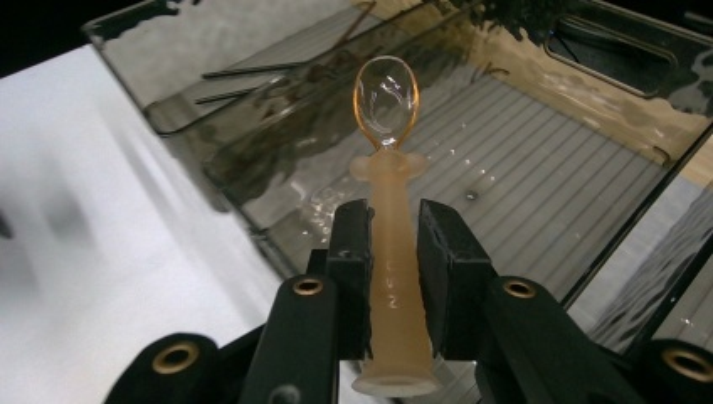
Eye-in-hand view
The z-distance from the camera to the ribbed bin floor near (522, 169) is 25.1 cm.
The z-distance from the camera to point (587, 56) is 25.8 cm.
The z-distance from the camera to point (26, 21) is 39.5 cm.
